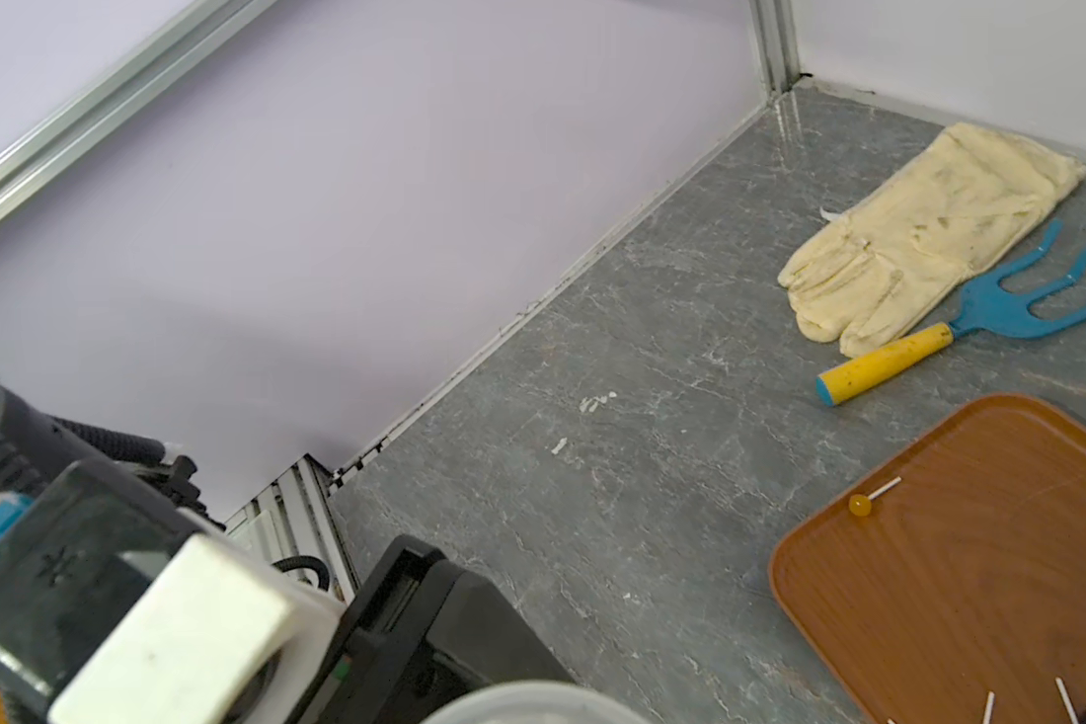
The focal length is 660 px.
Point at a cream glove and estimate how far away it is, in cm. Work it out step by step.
Location: (925, 224)
Endpoints: (800, 332), (1036, 143)
Size in pixels = √((1036 − 800)² + (332 − 143)²) = 302 px
Real size ≈ 25.0 cm
Distance from the camera = focal length × real size / size in pixels = 660 × 25.0 / 302 = 54.6 cm
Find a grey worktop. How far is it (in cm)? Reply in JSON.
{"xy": [650, 450], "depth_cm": 58.1}
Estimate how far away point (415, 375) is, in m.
0.777
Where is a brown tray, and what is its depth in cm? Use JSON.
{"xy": [905, 574], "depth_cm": 43.7}
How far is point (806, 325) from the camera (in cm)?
57.5
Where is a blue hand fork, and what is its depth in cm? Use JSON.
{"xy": [1008, 318], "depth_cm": 50.1}
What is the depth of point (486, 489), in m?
0.641
